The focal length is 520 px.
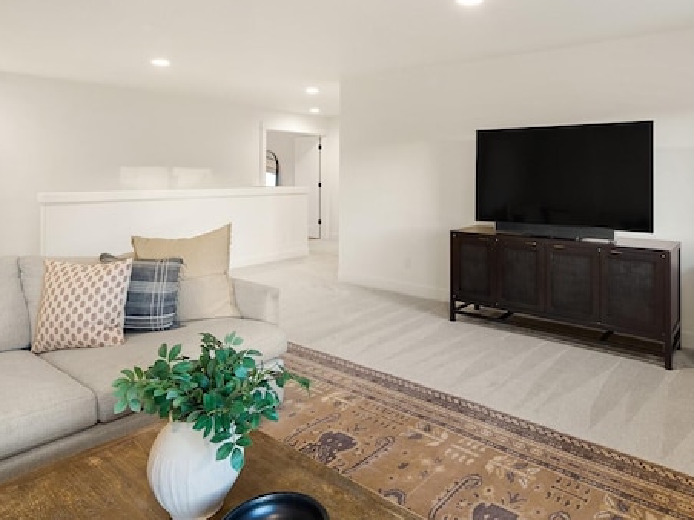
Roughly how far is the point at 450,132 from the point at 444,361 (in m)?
2.46

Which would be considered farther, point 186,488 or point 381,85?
point 381,85

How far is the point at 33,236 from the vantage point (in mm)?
6437

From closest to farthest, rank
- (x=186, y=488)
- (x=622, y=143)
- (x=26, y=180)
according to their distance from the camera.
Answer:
(x=186, y=488), (x=622, y=143), (x=26, y=180)

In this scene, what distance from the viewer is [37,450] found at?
2.00 m

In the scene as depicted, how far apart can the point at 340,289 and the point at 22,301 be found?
3.53 m

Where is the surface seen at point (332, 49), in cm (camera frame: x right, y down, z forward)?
(-12, -185, 460)

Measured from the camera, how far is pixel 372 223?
5.87m

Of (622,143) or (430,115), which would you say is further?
(430,115)

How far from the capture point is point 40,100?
6.30 m

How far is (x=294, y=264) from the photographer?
749 centimetres

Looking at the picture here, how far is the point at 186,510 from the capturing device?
4.30 feet

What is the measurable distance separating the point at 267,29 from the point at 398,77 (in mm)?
1748

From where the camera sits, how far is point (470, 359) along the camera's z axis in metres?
3.52

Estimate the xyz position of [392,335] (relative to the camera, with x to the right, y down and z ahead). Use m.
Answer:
(0.37, 0.60, 4.14)

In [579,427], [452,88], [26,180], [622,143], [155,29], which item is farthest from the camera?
[26,180]

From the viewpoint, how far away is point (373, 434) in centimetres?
253

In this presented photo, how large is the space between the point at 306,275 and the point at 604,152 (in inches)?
159

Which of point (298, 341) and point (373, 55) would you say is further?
point (373, 55)

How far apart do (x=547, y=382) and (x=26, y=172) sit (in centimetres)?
606

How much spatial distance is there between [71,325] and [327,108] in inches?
261

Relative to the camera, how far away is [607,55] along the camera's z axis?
388 centimetres

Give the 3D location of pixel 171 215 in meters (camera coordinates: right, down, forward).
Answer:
(-2.10, -0.54, 6.56)
